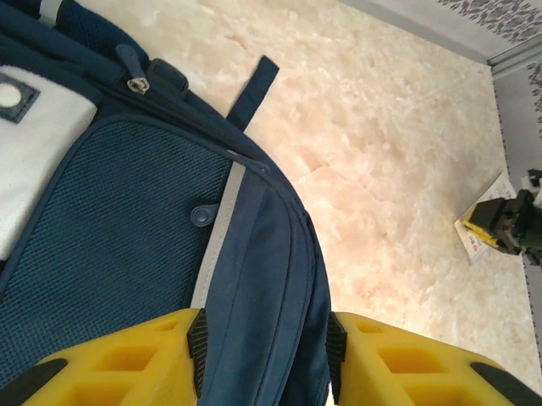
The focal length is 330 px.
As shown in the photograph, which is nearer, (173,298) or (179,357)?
(179,357)

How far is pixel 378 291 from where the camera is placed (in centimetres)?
43.3

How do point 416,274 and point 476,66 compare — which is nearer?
point 416,274

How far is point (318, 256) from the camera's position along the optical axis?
28.5 cm

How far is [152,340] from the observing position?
2.84 inches

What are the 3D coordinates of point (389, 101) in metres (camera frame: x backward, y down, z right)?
(-0.506, -0.159, 0.190)

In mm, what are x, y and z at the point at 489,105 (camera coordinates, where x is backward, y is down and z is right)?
(-673, -206, 458)

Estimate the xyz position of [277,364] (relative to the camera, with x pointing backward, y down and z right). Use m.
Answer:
(-0.247, 0.119, 0.009)

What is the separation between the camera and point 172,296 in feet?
0.656

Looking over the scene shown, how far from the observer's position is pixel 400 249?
466 mm

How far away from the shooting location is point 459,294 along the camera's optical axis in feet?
1.702

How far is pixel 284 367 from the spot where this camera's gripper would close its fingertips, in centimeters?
17.9

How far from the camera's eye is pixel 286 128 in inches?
15.68

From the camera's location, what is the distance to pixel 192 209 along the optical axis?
21.7cm

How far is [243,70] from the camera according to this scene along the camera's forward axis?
0.380 m

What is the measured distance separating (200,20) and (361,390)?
0.392 metres

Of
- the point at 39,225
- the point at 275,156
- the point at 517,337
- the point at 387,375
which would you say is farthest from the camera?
the point at 517,337

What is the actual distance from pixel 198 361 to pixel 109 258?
12.9 centimetres

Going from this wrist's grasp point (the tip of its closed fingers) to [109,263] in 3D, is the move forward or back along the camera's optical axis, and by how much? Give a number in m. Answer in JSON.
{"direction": "forward", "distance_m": 0.098}

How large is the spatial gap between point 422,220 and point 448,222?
6.7cm

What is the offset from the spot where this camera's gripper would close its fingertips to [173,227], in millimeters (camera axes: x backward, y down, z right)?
(-117, -21, -59)

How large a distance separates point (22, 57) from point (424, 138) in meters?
0.529

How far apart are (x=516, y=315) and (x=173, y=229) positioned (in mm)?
664

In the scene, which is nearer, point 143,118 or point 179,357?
point 179,357

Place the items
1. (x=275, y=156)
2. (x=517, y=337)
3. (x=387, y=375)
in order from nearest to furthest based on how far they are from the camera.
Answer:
(x=387, y=375) < (x=275, y=156) < (x=517, y=337)

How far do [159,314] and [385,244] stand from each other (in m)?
0.341

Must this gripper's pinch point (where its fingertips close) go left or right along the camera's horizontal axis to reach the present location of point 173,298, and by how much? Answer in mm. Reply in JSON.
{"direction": "left", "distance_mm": 57}
